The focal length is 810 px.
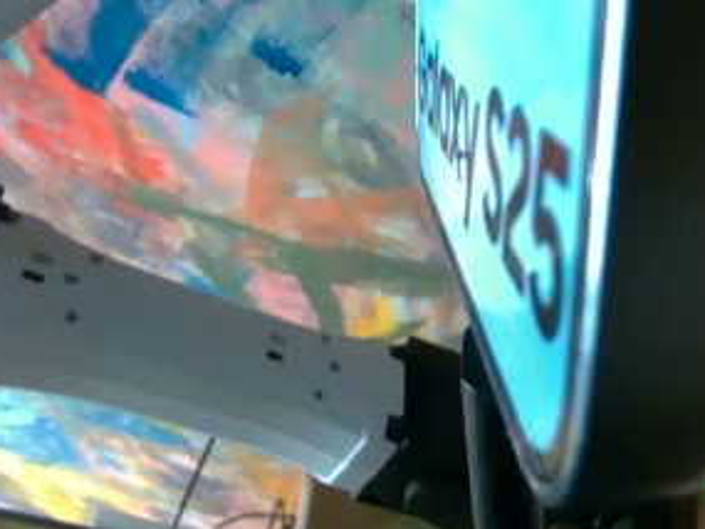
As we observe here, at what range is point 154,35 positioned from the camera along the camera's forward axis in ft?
3.133

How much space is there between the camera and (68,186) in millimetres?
1141

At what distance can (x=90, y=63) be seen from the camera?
39.04 inches

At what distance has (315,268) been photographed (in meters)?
1.196

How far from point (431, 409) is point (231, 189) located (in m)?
0.761

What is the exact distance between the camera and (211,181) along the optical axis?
3.617 ft

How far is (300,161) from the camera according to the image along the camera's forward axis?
1.060 metres

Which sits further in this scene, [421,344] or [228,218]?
[228,218]

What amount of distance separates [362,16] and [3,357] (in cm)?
65.0

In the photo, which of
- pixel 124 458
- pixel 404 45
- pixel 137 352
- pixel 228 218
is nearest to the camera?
pixel 137 352

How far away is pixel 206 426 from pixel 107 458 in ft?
4.855

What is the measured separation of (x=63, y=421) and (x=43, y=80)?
0.859 metres

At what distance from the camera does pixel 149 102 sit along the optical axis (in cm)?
102.2

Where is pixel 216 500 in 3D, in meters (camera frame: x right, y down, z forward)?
(-0.286, 0.513, 1.791)

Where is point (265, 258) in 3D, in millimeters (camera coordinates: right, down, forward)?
(-118, -8, 1194)

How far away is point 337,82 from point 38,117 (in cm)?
37.3

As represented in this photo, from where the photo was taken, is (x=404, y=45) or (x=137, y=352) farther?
(x=404, y=45)

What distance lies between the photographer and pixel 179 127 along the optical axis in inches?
41.12

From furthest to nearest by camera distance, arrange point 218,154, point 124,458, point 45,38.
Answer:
point 124,458, point 218,154, point 45,38

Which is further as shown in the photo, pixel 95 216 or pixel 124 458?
pixel 124 458

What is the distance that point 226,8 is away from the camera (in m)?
0.919

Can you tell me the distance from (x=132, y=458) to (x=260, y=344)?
146.8 cm

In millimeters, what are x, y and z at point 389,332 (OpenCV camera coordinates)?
(63, 108, 1281)
